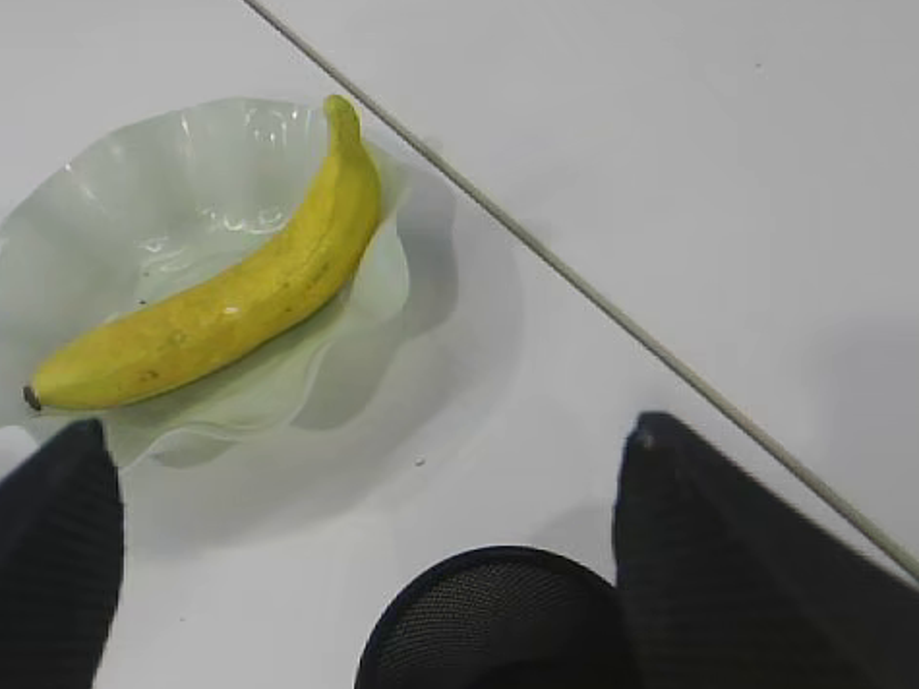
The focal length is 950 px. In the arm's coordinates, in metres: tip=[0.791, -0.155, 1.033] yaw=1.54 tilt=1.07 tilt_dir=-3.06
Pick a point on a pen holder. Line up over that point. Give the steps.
Pen holder: at (492, 649)
Going straight down, the gripper lands: below the picture
Offset right in the picture ≈ 0.001 m
Offset up in the picture ≈ 0.028 m
Picture right, in the arm's axes = (cos(yaw), sin(yaw)) = (cos(1.54), sin(1.54)) = (0.031, 1.000)
Picture up, in the arm's axes = (-sin(yaw), cos(yaw)) = (-1.000, 0.031)
Move = offset right × picture right + offset up × picture up = 0.001 × (0.031, 1.000) + 0.028 × (-1.000, 0.031) = (-0.028, 0.002) m
Target = tip + move = (0.791, -0.155) + (-0.028, 0.002) = (0.763, -0.153) m
Distance to move = √((-0.028)² + 0.002²) = 0.028 m
Lined up before the move (within 0.02 m)? 0.028 ≥ 0.02, so no
